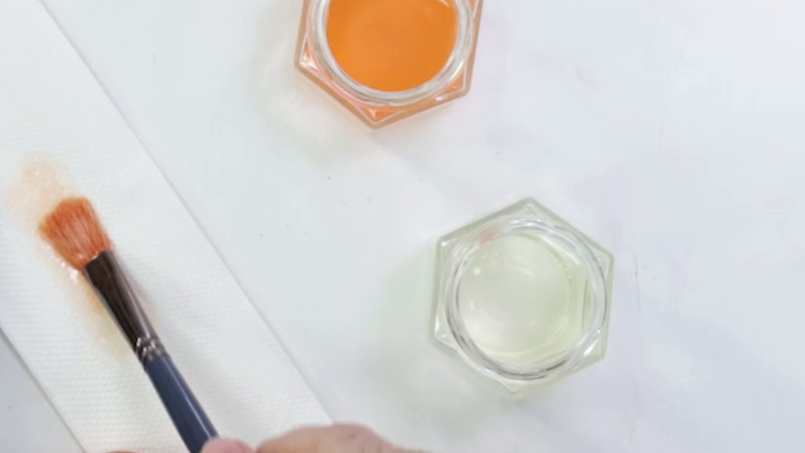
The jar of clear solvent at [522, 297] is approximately 55 mm in width.
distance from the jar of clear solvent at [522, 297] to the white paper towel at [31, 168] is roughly 145 mm
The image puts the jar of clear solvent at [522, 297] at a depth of 466 mm.
